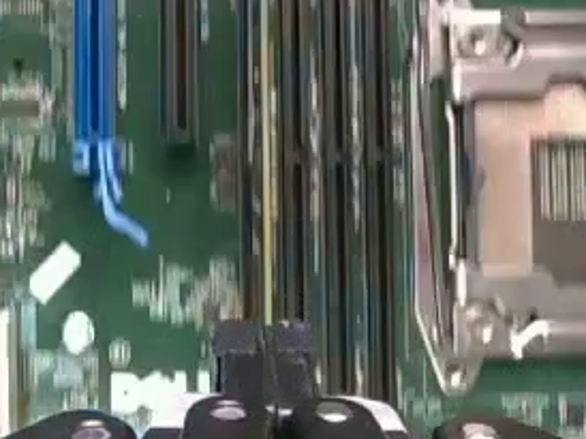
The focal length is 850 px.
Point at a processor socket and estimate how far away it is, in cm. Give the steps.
Position in the image: (559, 120)
Endpoints: (553, 9), (567, 356)
Size in pixels = sqrt((567 - 553)^2 + (356 - 9)^2) = 347 px
True size: about 8.5 cm
Distance = focal length * true size / size in pixels = 850 * 8.5 / 347 = 20.8 cm
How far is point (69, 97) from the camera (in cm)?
20.9
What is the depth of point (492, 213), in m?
0.208
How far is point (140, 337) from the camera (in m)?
0.206
